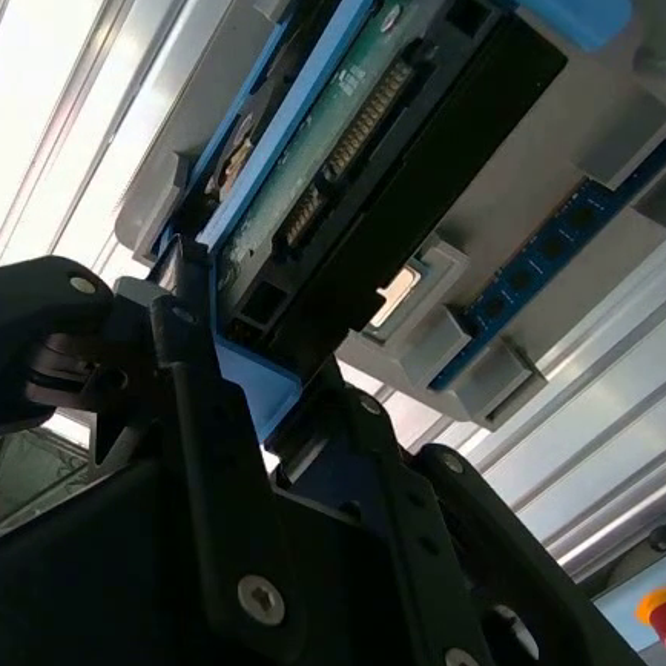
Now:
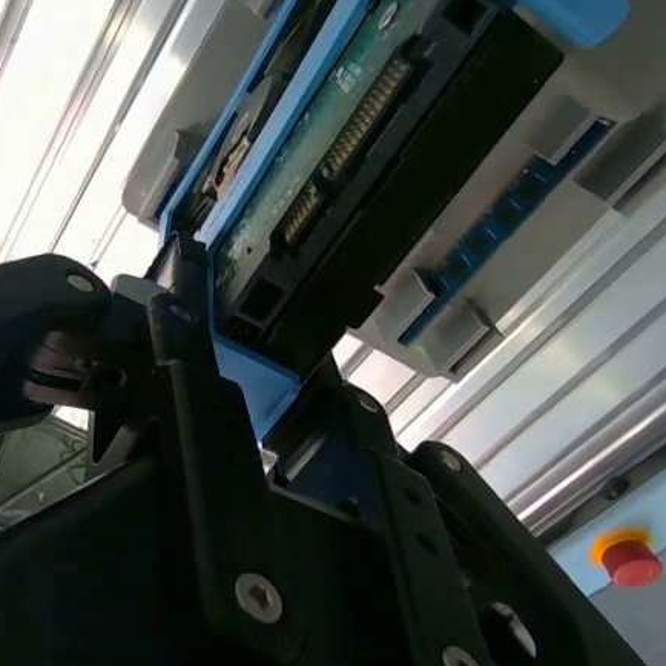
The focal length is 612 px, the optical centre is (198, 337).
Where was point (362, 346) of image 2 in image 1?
[384, 386]
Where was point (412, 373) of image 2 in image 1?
[438, 415]
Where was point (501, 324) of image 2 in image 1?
[540, 363]
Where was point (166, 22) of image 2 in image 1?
[163, 24]
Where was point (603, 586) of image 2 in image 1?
[649, 645]
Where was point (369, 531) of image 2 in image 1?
on the gripper
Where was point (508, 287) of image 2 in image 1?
[551, 324]
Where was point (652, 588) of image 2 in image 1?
out of view
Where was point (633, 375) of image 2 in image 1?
out of view
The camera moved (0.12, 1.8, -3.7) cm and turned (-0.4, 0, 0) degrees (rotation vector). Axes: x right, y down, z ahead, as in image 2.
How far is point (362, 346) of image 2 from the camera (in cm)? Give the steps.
In image 1: (384, 386)
Lens distortion: small
With the camera's turn undone = (384, 386) rotated by (0.4, 0, 0) degrees = (384, 382)
Disparity in y = 382 - 346 = 36 px
Pixels from centre = 382 - 337 = 45 px
Depth = (focal length * move down - pixels from centre * move ahead) / disparity = (612 * 1.8 - 45 * (-3.7)) / 36 = (1101.6 - (-166.5)) / 36 = 1268.1 / 36 = 35.2 cm
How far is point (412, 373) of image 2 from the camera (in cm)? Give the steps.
In image 1: (438, 415)
Lens distortion: small
With the camera's turn undone = (438, 415) rotated by (0.4, 0, 0) degrees = (438, 411)
Disparity in y = 411 - 373 = 38 px
Pixels from centre = 411 - 337 = 74 px
Depth = (focal length * move down - pixels from centre * move ahead) / disparity = (612 * 1.8 - 74 * (-3.7)) / 38 = (1101.6 - (-273.8)) / 38 = 1375.4 / 38 = 36.2 cm
